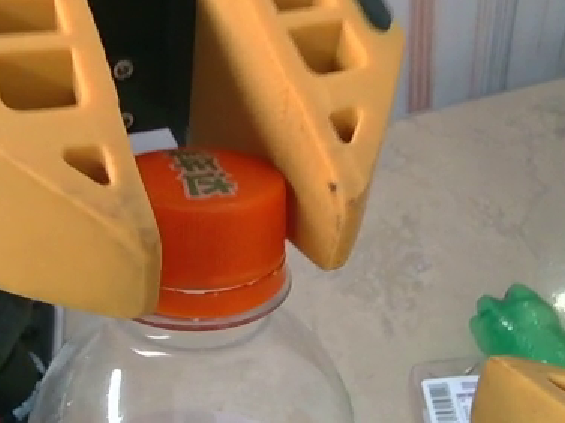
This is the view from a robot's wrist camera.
Query: If this photo were printed on clear film and viewed from the front, would the green bottle at (517, 324) be on the left or right of the orange-capped bottle at (197, 417)?
Result: Right.
Query: To tow the green bottle at (517, 324) over to the orange-capped bottle at (197, 417), which way should the robot drag it, right or left?
Result: Left.
Query: If pixel size alone were used to judge real size, would that method overestimate or underestimate the orange-capped bottle at (197, 417) relative to the green bottle at (517, 324)?
Result: Overestimate.
